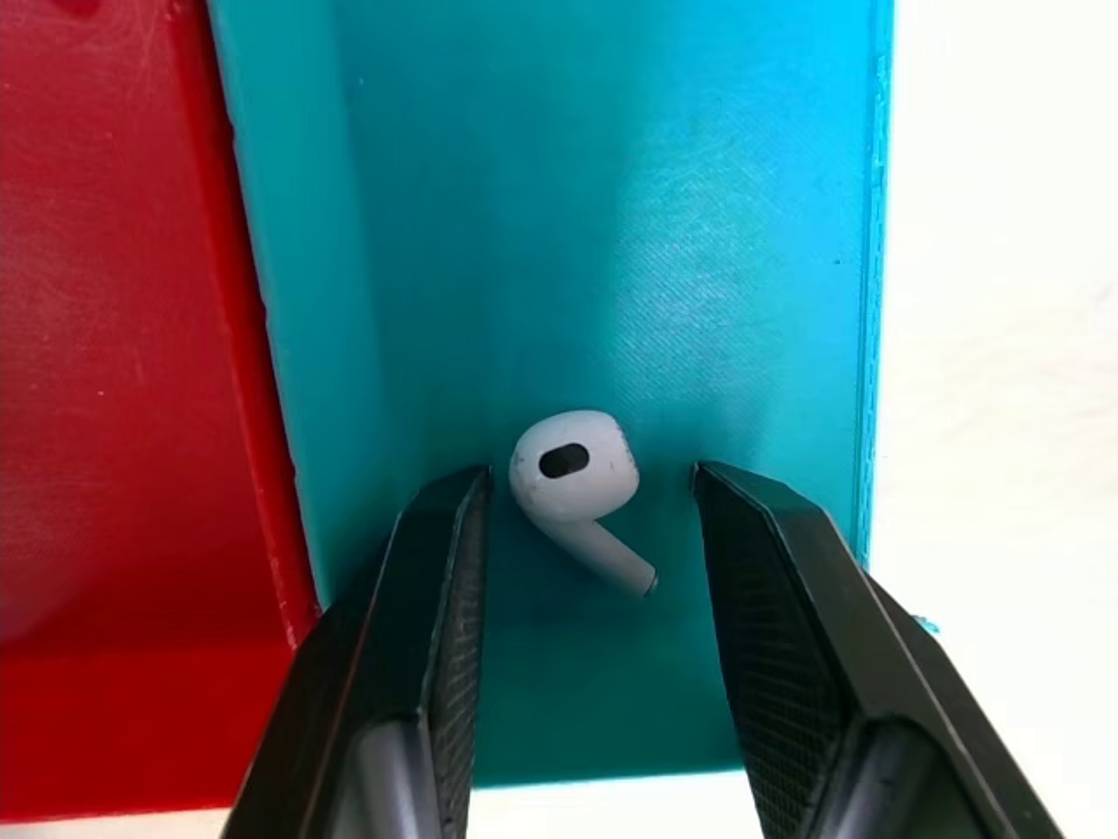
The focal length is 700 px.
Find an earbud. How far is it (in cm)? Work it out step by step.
Location: (573, 478)
Edges: (563, 412), (590, 569)
Apparent span = sqrt((590 - 563)^2 + (569 - 412)^2) = 159 px
True span ≈ 2.2 cm
Distance from the camera = focal length * true span / apparent span = 700 * 2.2 / 159 = 9.7 cm
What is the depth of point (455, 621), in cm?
6.5
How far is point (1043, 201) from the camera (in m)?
0.097
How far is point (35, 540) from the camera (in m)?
0.103
